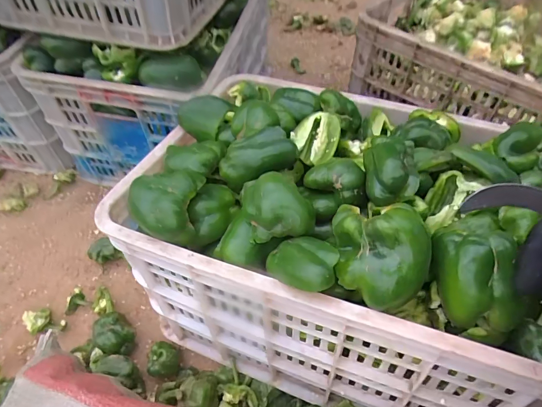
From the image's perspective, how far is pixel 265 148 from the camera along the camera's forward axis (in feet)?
1.417

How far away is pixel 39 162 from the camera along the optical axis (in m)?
0.886

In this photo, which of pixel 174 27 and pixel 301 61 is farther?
pixel 301 61

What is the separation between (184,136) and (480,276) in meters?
0.394

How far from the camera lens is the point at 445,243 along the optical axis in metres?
0.348

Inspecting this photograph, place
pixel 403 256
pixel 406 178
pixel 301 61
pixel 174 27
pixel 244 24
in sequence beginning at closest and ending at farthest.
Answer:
pixel 403 256
pixel 406 178
pixel 174 27
pixel 244 24
pixel 301 61

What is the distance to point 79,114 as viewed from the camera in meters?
0.703

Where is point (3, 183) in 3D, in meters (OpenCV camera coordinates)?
(-0.624, -0.046, 0.888)

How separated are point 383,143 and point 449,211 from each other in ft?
0.319

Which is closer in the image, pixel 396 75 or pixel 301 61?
pixel 396 75

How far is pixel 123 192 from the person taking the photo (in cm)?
45.0

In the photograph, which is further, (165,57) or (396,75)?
(396,75)

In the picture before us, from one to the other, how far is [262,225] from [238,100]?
0.252 metres

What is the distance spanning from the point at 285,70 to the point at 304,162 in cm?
86.2

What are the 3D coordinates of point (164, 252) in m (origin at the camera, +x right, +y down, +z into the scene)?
(-0.109, 0.050, 0.388)

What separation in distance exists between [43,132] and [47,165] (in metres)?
0.125

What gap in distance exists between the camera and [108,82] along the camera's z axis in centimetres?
61.6

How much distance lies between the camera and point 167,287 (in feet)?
1.580

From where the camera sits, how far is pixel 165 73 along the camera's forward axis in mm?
614

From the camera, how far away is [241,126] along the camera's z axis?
1.601 feet

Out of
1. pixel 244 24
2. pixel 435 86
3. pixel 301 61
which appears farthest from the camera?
pixel 301 61

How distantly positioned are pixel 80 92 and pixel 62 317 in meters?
0.397

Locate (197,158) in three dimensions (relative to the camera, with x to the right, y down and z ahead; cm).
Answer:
(-8.6, -5.2, 44.2)
